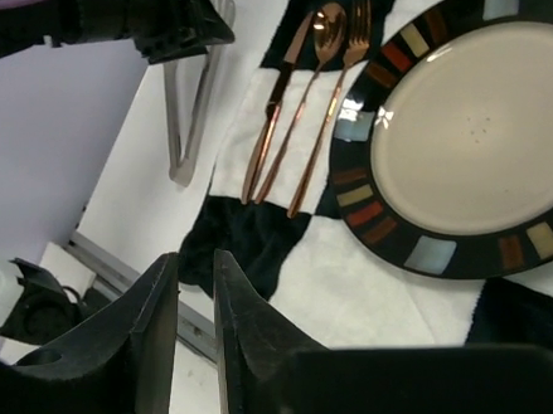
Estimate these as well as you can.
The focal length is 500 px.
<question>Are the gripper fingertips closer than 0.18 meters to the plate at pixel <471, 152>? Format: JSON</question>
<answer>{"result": false}</answer>
